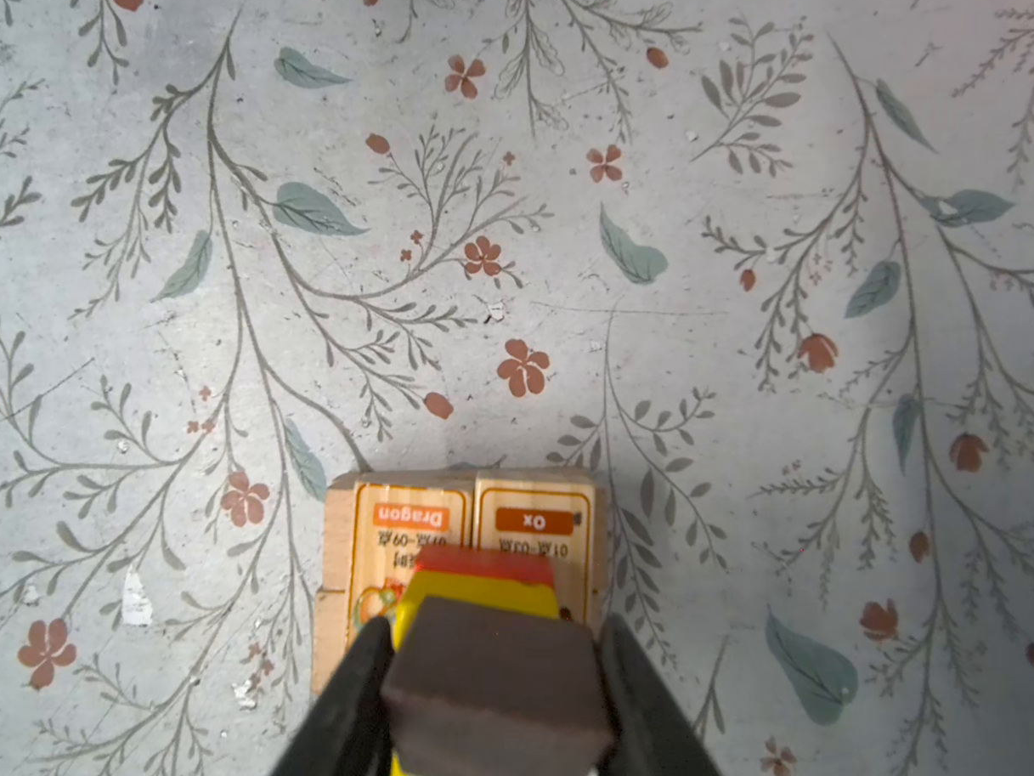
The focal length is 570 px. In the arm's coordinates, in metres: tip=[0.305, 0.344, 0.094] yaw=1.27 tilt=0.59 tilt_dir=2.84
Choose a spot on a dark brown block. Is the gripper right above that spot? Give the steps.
Dark brown block: pixel (497, 706)
Going straight down, the gripper lands at: (490, 649)
Gap right in the picture ≈ 0.001 m
Gap up in the picture ≈ 0.001 m
Picture right, in the arm's axes = (cos(yaw), sin(yaw)) = (cos(1.27), sin(1.27)) = (0.296, 0.955)
Picture up, in the arm's axes = (-sin(yaw), cos(yaw)) = (-0.955, 0.296)
Move = gap right × picture right + gap up × picture up = 0.001 × (0.296, 0.955) + 0.001 × (-0.955, 0.296) = (-0.001, 0.001) m
New position = tip + move = (0.305, 0.344) + (-0.001, 0.001) = (0.304, 0.345) m
Distance to move = √((-0.001)² + 0.001²) = 0.001 m
Lined up (within 0.02 m)? 0.001 < 0.02, so yes
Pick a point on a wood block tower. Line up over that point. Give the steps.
Wood block tower: pixel (531, 522)
Going straight down, the gripper lands at: (490, 649)
Gap right in the picture ≈ 0.010 m
Gap up in the picture ≈ 0.011 m
Picture right, in the arm's axes = (cos(yaw), sin(yaw)) = (cos(1.27), sin(1.27)) = (0.296, 0.955)
Picture up, in the arm's axes = (-sin(yaw), cos(yaw)) = (-0.955, 0.296)
Move = gap right × picture right + gap up × picture up = 0.010 × (0.296, 0.955) + 0.011 × (-0.955, 0.296) = (-0.008, 0.013) m
New position = tip + move = (0.305, 0.344) + (-0.008, 0.013) = (0.297, 0.357) m
Distance to move = √((-0.008)² + 0.013²) = 0.015 m
Lined up already (within 0.02 m)? 0.015 < 0.02, so yes
